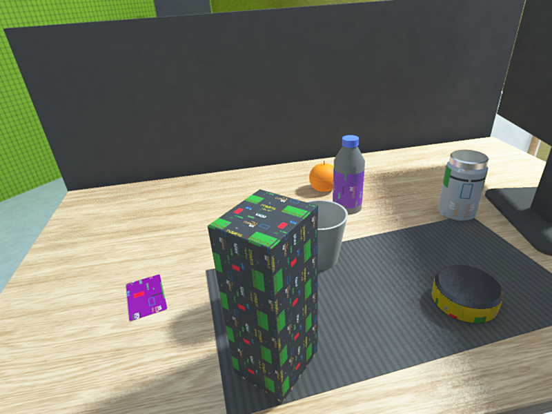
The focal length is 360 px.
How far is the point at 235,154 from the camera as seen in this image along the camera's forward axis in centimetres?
94.6

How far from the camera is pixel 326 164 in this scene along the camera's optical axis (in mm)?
794

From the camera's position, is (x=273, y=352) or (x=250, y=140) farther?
(x=250, y=140)

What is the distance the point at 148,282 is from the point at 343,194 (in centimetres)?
38.6

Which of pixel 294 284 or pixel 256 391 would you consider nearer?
pixel 294 284

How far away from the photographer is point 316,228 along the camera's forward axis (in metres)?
0.358

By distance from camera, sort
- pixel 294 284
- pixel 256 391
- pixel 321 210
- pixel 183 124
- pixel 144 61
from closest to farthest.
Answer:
1. pixel 294 284
2. pixel 256 391
3. pixel 321 210
4. pixel 144 61
5. pixel 183 124

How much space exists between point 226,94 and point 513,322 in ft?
2.349

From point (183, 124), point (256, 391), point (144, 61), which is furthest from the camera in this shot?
point (183, 124)

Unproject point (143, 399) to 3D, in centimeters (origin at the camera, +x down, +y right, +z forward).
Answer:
(22.0, -15.2, 41.7)

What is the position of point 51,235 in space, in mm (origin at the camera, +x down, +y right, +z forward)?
(57, -447, 723)

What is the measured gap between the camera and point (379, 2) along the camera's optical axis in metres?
0.827

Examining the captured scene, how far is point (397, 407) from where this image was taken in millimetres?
392

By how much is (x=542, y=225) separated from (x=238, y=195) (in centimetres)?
58.7

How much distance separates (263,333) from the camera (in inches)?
14.07

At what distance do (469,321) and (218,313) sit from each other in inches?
13.34

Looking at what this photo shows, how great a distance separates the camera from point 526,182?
79.9 centimetres

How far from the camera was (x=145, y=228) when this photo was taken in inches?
28.57

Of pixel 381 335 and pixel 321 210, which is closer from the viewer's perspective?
pixel 381 335

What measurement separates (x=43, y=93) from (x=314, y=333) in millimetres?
773

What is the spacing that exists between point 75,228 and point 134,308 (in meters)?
0.303

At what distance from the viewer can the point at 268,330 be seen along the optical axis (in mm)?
350

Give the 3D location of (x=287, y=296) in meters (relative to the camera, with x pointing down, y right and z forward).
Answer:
(0.084, 0.011, 0.343)
